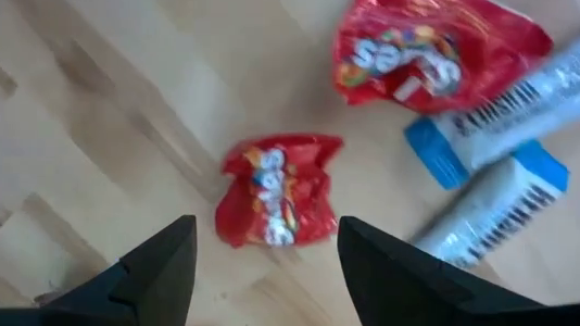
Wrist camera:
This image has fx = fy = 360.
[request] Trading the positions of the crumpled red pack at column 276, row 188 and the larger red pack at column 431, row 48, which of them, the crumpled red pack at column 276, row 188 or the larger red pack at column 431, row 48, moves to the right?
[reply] the crumpled red pack
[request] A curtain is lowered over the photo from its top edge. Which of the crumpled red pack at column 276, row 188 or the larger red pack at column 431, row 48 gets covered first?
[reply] the larger red pack
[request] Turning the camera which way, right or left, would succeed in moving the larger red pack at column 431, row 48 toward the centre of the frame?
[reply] right
